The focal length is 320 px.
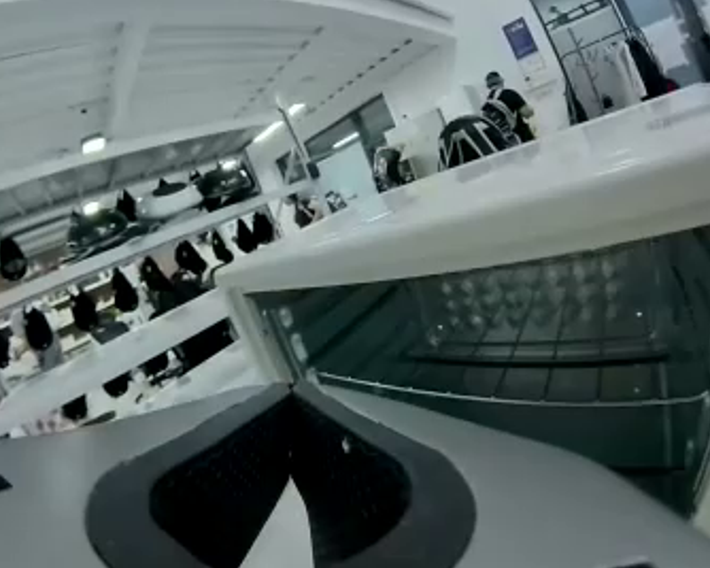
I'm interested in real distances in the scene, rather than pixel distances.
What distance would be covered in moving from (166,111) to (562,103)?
4367mm

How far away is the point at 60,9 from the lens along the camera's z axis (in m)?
0.74

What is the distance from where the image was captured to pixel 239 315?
28.7 centimetres

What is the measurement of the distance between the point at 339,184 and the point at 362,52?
253.4 centimetres

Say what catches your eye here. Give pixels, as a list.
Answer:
- wire rack (532,386)

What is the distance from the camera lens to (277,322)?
1.001 feet

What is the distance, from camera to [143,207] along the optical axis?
4.058ft

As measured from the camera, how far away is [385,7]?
91.73 inches

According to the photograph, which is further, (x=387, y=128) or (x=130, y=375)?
(x=387, y=128)

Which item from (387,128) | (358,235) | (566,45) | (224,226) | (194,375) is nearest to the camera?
(358,235)

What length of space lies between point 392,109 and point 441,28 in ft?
4.50

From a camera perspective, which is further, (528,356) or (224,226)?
(224,226)

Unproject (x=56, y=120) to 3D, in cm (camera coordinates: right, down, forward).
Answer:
(-246.0, -130.7, 174.7)

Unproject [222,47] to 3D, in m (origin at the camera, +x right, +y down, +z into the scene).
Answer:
(-1.070, -1.987, 2.110)

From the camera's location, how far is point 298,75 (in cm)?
339.6

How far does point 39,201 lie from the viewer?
3.519ft

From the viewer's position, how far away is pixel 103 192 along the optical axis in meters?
1.39

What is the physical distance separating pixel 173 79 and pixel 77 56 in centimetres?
102.7
